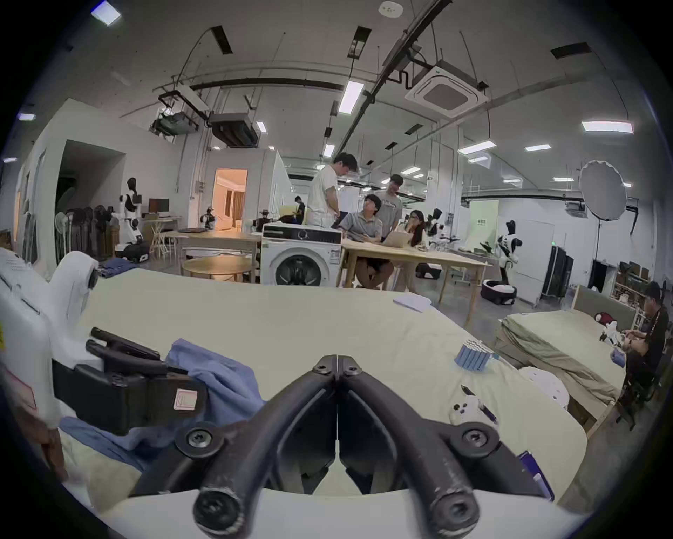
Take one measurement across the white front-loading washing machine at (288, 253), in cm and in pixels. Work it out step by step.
Actual size ≈ 58.1 cm
Edges: (260, 252), (340, 256)
Apparent size = √((340 − 260)² + (256 − 252)²) = 80 px
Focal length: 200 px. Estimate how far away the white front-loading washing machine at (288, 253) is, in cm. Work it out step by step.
Distance = focal length × actual size / apparent size = 200 × 58.1 / 80 = 145.2 cm
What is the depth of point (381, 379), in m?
0.409
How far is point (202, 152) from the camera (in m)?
4.457
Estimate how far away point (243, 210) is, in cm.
565.0
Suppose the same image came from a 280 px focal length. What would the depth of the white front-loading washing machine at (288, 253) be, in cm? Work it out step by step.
Distance = focal length × actual size / apparent size = 280 × 58.1 / 80 = 203.3 cm
